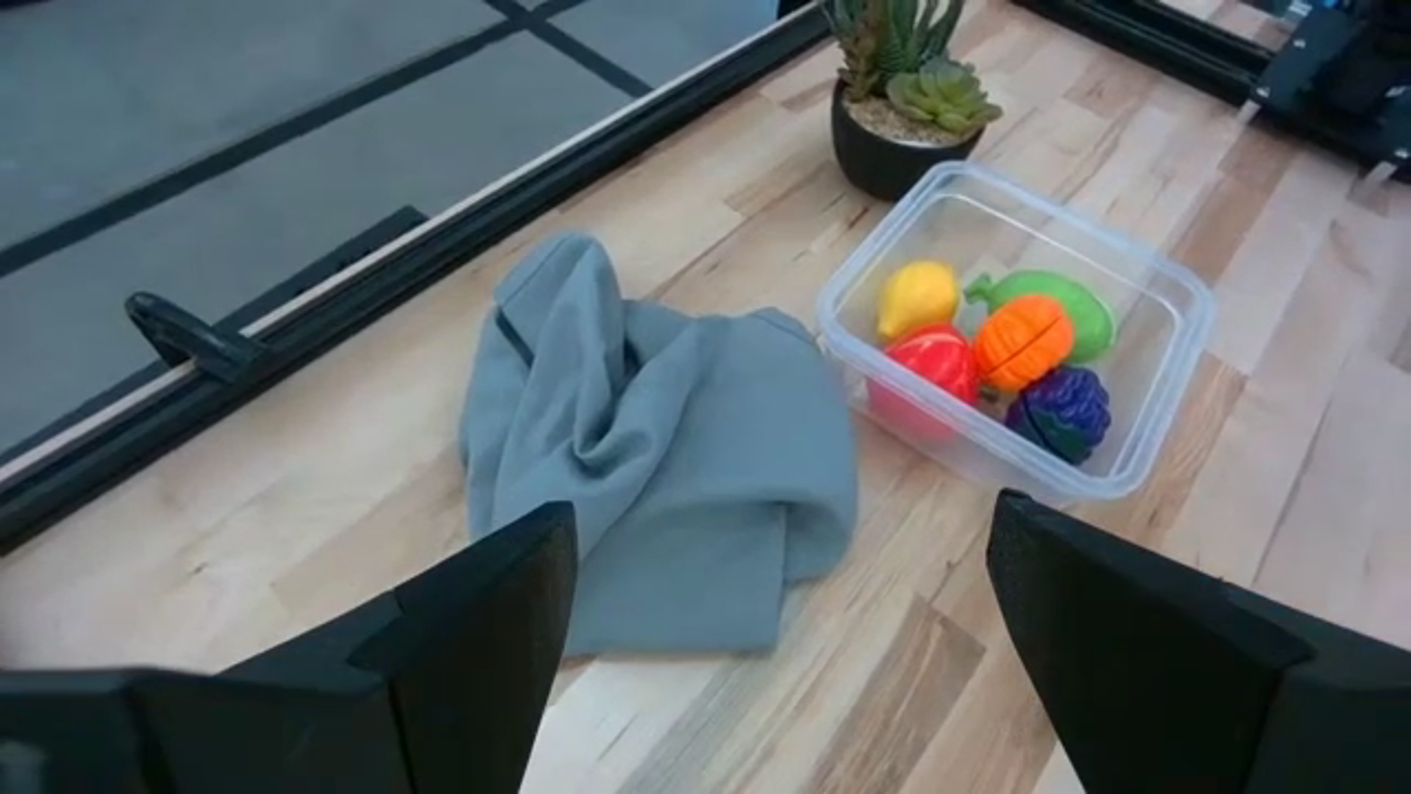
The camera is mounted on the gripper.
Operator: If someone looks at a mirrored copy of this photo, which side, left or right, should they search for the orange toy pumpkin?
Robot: left
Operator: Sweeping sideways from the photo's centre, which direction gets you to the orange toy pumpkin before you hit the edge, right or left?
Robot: right
